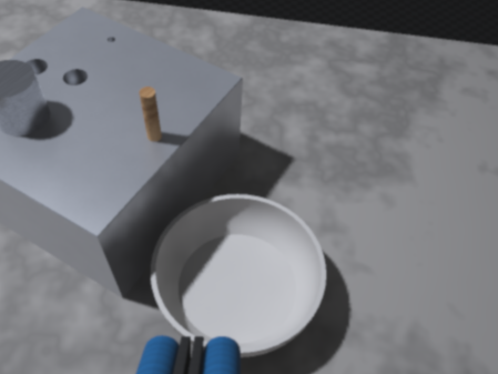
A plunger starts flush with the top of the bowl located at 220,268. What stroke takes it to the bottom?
0.9 in.
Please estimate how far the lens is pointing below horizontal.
53 deg.
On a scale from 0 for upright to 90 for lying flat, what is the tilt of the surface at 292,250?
37 deg.
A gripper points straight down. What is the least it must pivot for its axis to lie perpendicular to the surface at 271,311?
0 deg.
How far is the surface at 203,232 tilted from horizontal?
53 deg.
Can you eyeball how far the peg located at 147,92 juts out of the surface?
1.1 in.
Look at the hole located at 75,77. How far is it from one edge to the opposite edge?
0.5 in.
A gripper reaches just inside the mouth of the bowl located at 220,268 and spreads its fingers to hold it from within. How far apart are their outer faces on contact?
3.1 in.
